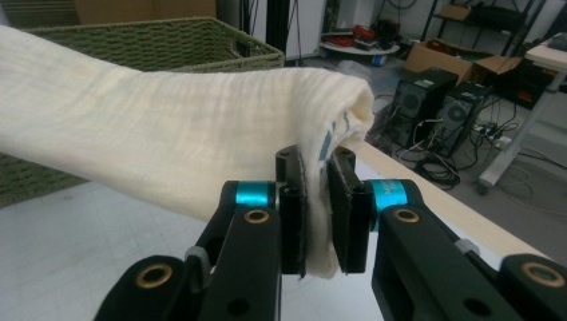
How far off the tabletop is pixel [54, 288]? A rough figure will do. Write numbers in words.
Zero millimetres
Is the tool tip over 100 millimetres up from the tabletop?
Yes
